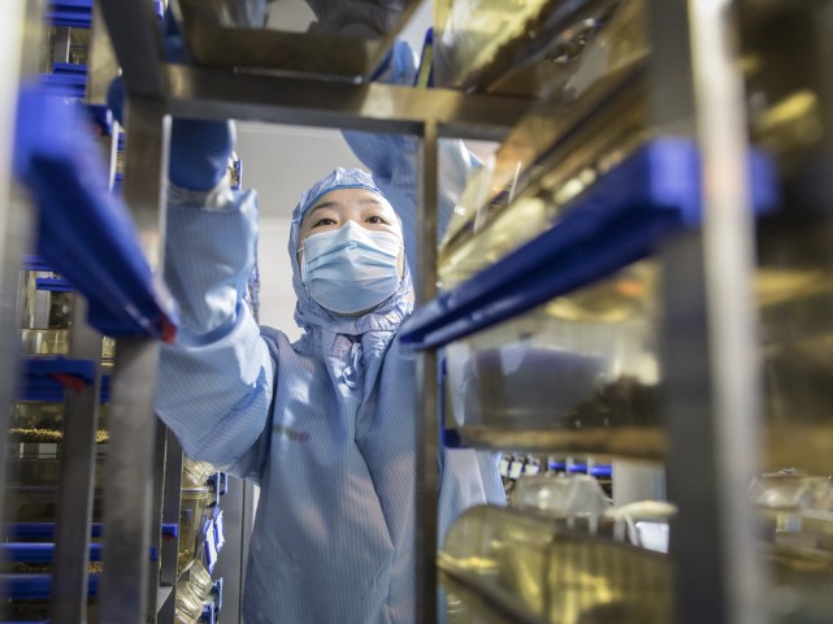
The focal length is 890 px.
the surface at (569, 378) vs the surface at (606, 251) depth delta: 0.165 m
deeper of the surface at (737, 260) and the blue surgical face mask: the blue surgical face mask
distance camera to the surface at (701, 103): 0.452 m
